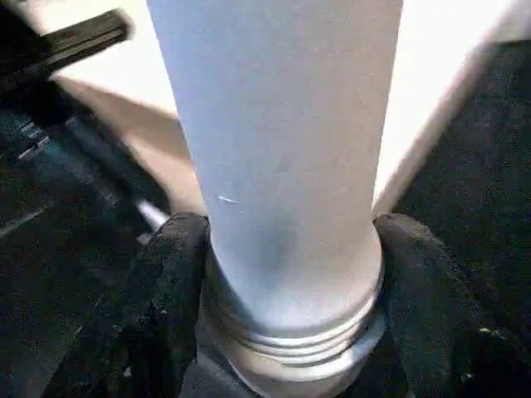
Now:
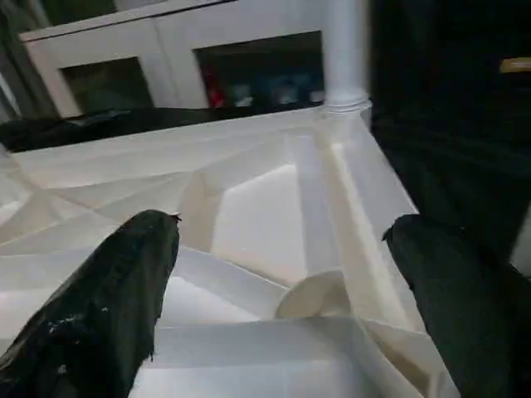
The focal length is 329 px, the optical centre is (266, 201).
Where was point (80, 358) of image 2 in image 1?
on the gripper
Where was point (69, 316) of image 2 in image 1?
on the gripper
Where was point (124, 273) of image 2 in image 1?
on the gripper
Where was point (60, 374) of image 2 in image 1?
on the gripper
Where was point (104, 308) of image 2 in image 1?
on the gripper
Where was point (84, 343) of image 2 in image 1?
on the gripper
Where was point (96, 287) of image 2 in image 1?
on the gripper
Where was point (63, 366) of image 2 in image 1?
on the gripper
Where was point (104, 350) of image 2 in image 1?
on the gripper
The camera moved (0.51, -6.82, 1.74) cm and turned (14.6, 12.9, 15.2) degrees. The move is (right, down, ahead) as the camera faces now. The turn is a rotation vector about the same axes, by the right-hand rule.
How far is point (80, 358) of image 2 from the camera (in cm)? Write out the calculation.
Match in image 1: it moves with the camera, so can't triangulate
Depth by eye ≈ 6.1 cm
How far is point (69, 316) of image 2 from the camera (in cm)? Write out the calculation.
Match in image 1: it moves with the camera, so can't triangulate
Depth by eye ≈ 6.1 cm
